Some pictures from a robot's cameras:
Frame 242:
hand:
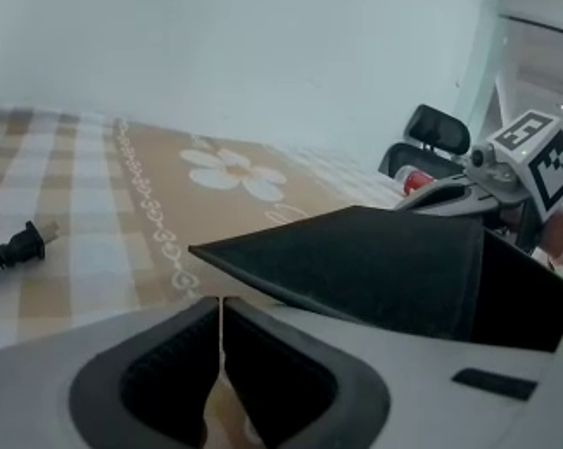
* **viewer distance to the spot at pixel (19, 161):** 19.1 centimetres
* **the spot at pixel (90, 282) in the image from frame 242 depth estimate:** 14.0 centimetres
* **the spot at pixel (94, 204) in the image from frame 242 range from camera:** 19.9 centimetres
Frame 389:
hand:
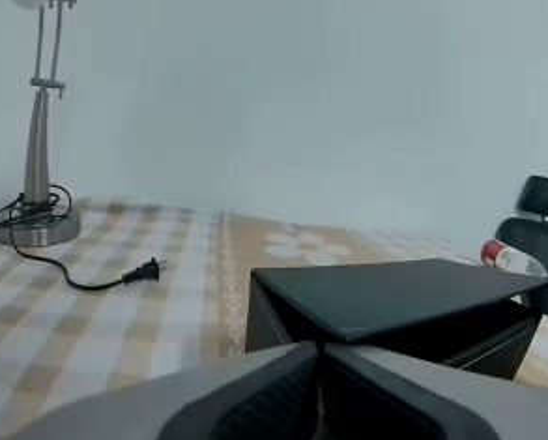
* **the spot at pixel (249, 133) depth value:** 65.0 centimetres
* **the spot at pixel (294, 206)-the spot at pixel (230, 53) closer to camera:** the spot at pixel (230, 53)
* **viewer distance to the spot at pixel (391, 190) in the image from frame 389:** 77.2 centimetres
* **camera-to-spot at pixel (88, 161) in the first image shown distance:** 25.1 centimetres
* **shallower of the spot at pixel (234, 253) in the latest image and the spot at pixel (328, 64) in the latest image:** the spot at pixel (234, 253) in the latest image
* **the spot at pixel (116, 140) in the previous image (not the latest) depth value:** 32.8 centimetres
